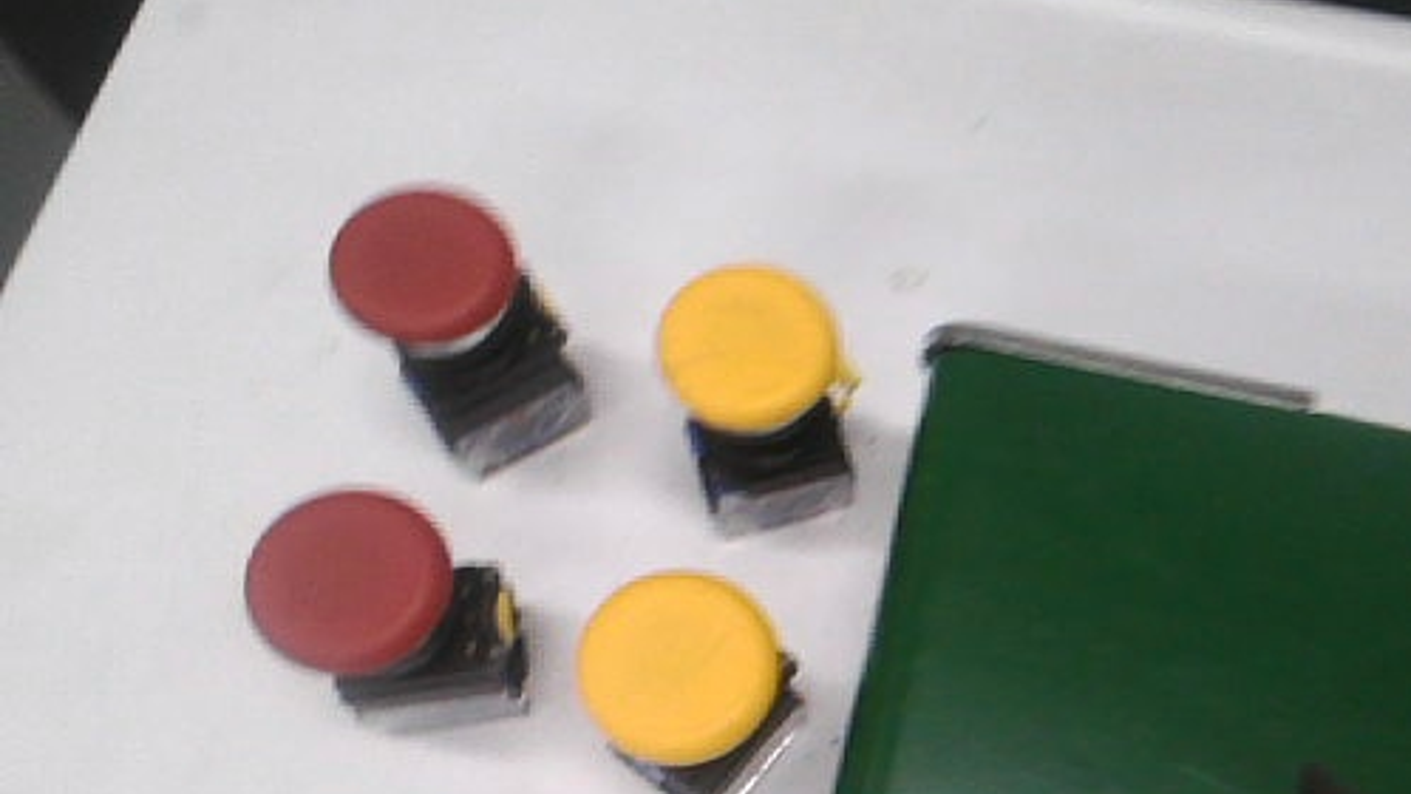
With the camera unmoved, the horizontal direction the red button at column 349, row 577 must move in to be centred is right.
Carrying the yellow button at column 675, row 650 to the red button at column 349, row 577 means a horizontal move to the left in the frame.
